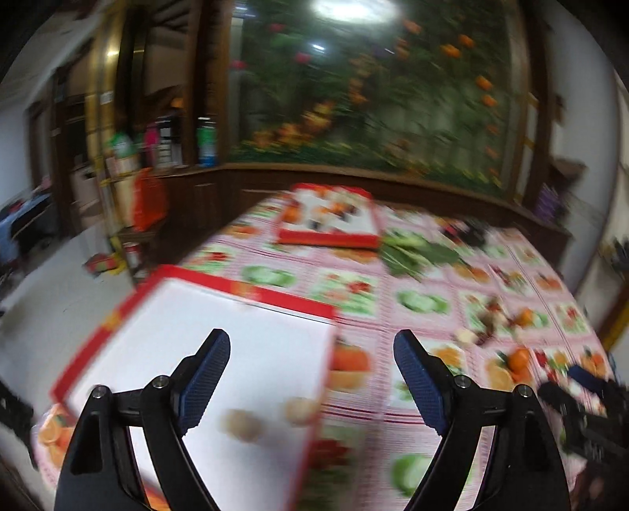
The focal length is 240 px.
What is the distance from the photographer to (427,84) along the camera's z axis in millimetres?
940

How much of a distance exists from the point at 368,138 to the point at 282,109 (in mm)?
515

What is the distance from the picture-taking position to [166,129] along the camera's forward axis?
1.29 metres

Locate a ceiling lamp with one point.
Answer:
(351,9)

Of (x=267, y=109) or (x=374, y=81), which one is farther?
(x=267, y=109)

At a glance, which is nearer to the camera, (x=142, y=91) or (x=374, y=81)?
(x=374, y=81)

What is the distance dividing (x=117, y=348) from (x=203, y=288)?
0.15 m

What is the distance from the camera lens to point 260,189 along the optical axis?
1345mm

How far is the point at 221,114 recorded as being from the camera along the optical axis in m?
1.14

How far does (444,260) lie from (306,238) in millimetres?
280

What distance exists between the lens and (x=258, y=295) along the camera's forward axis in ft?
0.98

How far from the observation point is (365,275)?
38.7 cm

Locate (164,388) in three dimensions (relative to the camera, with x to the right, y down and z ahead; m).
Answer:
(-0.049, 0.041, 0.063)

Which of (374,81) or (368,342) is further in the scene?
(374,81)

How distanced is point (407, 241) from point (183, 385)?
0.45m

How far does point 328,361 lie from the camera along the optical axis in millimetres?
247

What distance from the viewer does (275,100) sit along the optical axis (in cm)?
112.8

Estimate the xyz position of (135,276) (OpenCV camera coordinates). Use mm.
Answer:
(-1189, 73, 1326)
